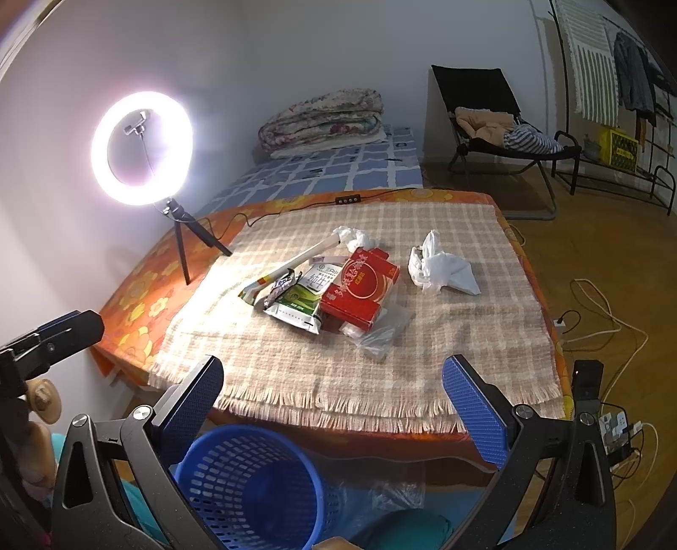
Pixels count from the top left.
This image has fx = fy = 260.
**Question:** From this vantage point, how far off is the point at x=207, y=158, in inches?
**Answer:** about 44.6 in

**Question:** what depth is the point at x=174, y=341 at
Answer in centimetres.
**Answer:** about 42.1 cm

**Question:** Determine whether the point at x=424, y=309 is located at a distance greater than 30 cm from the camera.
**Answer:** yes

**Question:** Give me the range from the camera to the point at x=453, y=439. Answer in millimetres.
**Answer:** about 230 mm

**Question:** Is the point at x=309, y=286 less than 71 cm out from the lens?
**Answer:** yes

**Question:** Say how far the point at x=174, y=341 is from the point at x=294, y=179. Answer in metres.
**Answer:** about 0.835 m

